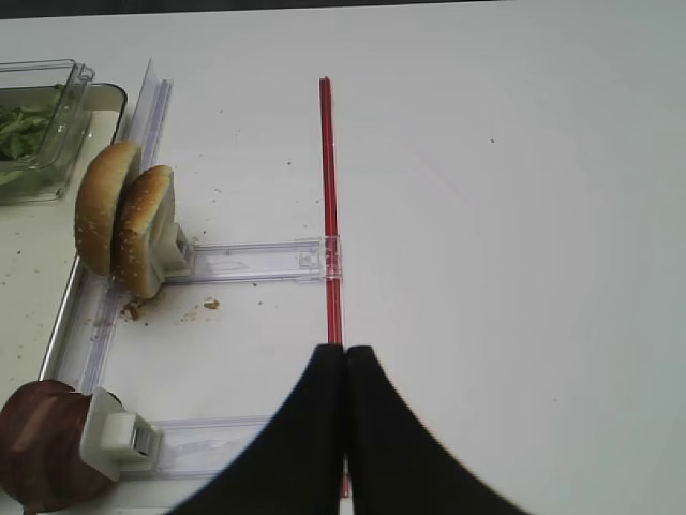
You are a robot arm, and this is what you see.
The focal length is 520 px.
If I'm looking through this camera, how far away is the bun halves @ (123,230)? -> 314 mm
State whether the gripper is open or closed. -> It appears closed.
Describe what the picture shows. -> A dark gripper reaches over a white surface with a red strip down the middle, with bread buns, clear plastic rails, a dark brown round object and a clear container of leafy greens on the left.
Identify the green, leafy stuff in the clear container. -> It looks like leafy greens, such as lettuce.
